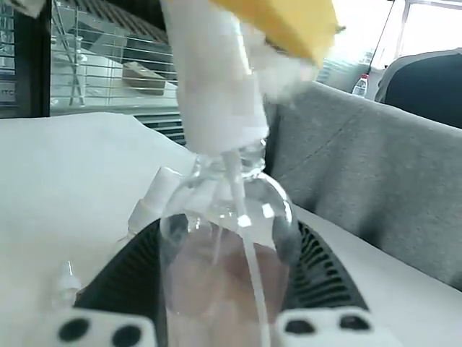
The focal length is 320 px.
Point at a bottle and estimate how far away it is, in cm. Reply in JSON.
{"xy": [207, 236], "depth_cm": 9.6}
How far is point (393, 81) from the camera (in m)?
0.724
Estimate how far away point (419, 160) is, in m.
0.404
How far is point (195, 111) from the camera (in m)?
0.089
